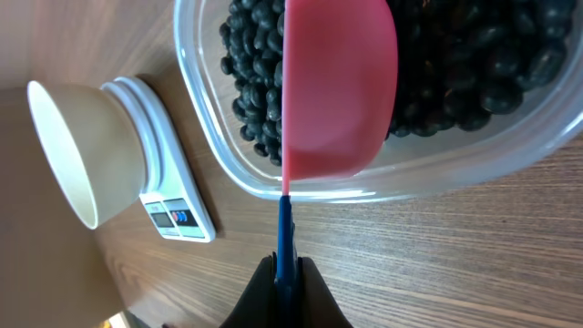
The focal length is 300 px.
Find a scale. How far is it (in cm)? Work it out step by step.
Position in the image: (170, 199)
Edge pixels: (122, 78), (188, 241)
Size in pixels = sqrt((188 - 122)**2 + (241 - 78)**2) = 176 px
Physical size ~ 21.4 cm
Depth = focal length * physical size / size in pixels = 300 * 21.4 / 176 = 36.5 cm
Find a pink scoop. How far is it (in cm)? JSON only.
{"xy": [341, 57], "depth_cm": 9.4}
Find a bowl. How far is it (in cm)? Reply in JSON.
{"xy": [420, 167], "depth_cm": 9.5}
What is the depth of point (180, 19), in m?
0.148
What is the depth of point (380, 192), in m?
0.108
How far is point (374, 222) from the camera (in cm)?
20.0
